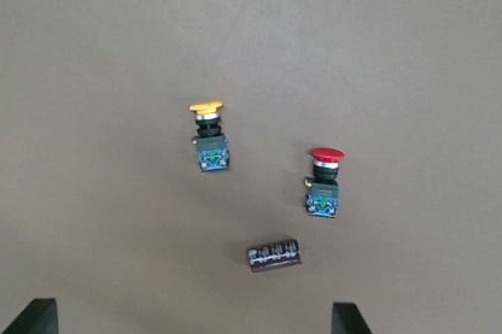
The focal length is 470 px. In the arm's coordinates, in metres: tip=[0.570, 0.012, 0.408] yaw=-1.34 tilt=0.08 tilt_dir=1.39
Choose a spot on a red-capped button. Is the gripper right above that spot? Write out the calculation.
Red-capped button: at (327, 154)
Spot straight below the gripper: (241, 163)
Offset right in the picture ≈ 0.102 m
Offset up in the picture ≈ 0.013 m
Picture right, in the arm's axes = (cos(yaw), sin(yaw)) = (cos(-1.34), sin(-1.34)) = (0.229, -0.973)
Picture up, in the arm's axes = (-sin(yaw), cos(yaw)) = (0.973, 0.229)
Move = offset right * picture right + offset up * picture up = 0.102 * (0.229, -0.973) + 0.013 * (0.973, 0.229) = (0.036, -0.096) m
New position = tip + move = (0.570, 0.012) + (0.036, -0.096) = (0.606, -0.084) m
Length of the move = sqrt(0.036^2 + (-0.096)^2) = 0.103 m
Lined up (within 0.02 m)? 0.103 >= 0.02, so no
